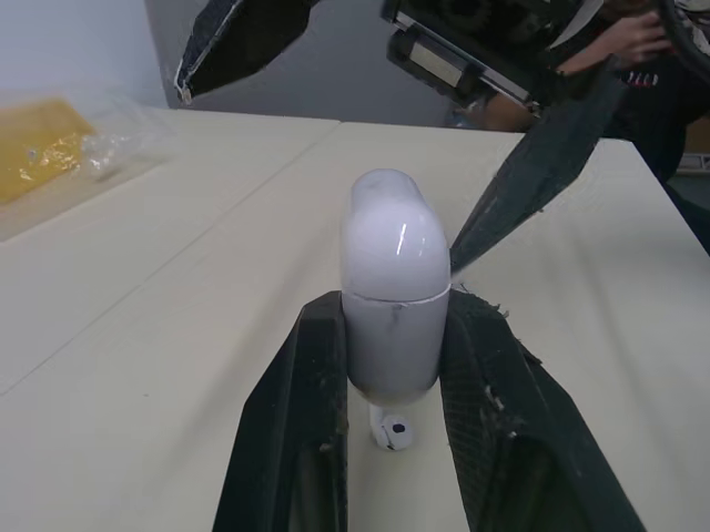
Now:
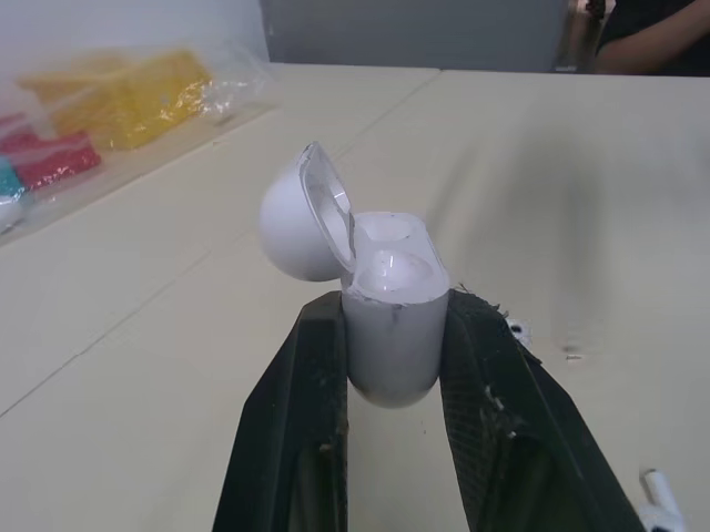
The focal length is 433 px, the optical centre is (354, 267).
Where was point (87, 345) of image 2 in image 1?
out of view
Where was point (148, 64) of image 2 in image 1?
[6, 118]
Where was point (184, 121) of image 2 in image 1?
[55, 178]
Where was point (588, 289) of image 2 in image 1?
hidden
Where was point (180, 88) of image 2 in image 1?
[47, 143]
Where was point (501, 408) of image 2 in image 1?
on the gripper
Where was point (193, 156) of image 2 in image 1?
[61, 219]
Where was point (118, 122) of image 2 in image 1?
out of view
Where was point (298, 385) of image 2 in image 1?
on the gripper
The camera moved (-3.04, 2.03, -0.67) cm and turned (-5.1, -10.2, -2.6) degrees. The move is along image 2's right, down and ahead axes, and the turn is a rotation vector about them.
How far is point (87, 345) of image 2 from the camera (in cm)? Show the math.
In image 1: out of view, so can't triangulate
Estimated depth ≈ 21.6 cm
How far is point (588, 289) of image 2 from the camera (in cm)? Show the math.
In image 1: hidden, so can't triangulate
Estimated depth ≈ 21.7 cm
